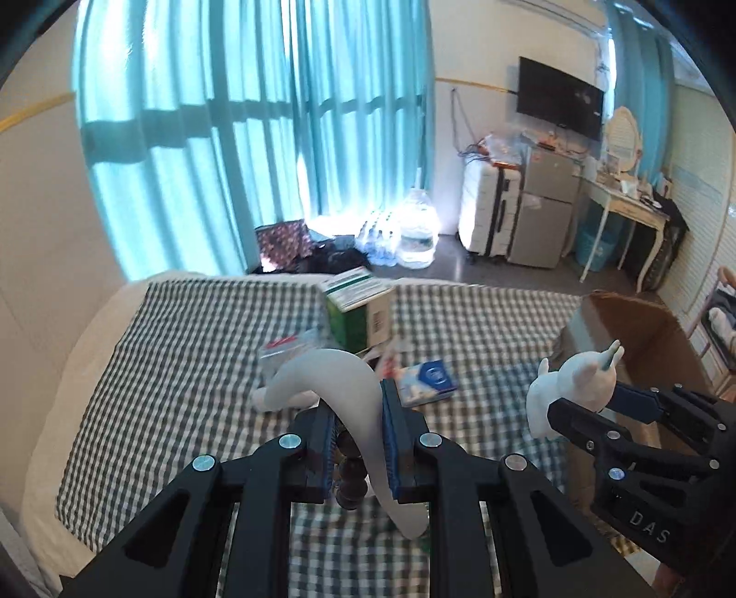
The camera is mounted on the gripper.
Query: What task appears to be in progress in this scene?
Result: Picking up and sorting assorted items
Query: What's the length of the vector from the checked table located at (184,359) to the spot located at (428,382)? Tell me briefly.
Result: Roughly 37.3 cm.
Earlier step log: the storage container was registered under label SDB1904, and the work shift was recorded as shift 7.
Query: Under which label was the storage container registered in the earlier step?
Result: The storage container was registered under label SDB1904.
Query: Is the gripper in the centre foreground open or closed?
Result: The gripper is partly closed around a curved white object.
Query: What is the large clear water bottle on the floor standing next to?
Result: A pack of smaller water bottles
